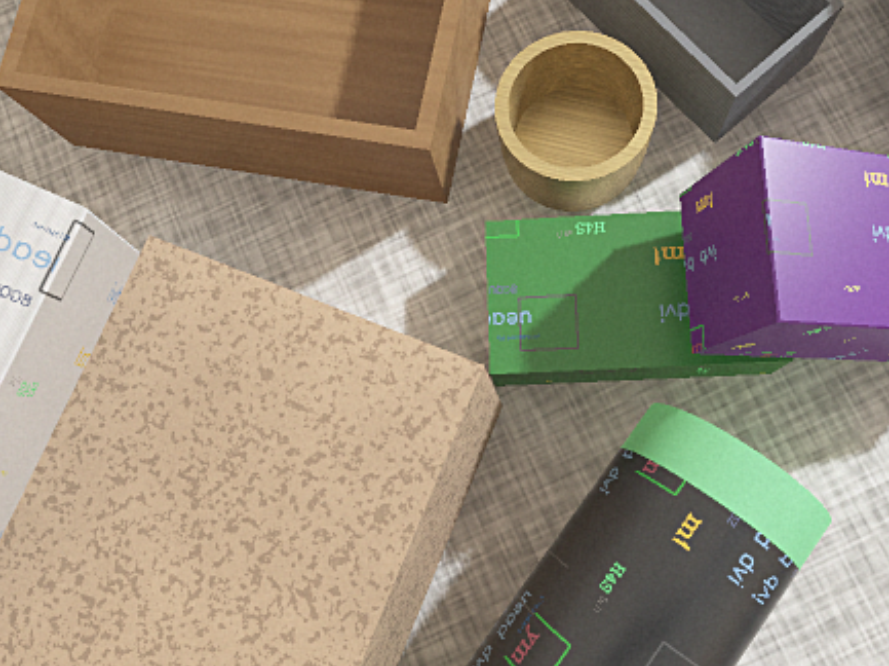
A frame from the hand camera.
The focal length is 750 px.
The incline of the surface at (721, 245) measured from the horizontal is 67°.
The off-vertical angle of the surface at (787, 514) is 63°.
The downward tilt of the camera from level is 74°.
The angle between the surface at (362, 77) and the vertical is 90°.
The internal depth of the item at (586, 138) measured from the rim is 2.3cm.
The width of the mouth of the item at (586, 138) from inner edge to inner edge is 4.1cm.
